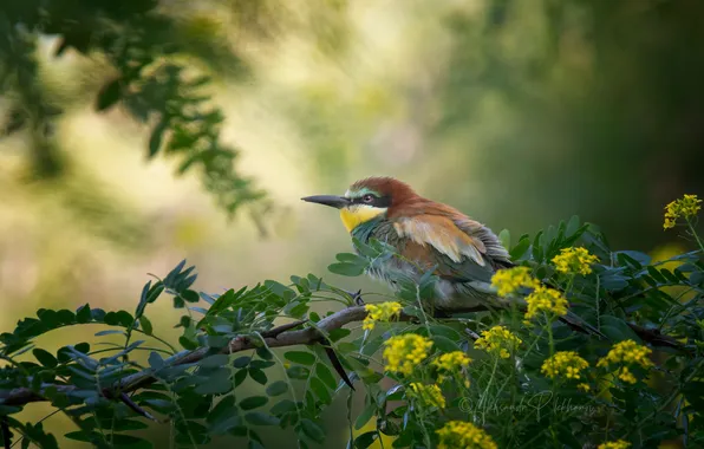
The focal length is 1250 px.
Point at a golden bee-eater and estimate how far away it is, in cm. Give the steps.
Pixel: (428, 243)
Opposite edges: (307, 196), (598, 333)
Span in the image = sqrt((598 - 307)^2 + (333 - 196)^2) = 322 px
Physical span ≈ 28.0 cm
Depth = focal length * physical span / span in the image = 1250 * 28.0 / 322 = 108.7 cm
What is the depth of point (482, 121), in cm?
150.1
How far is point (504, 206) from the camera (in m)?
1.461
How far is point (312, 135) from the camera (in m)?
0.912
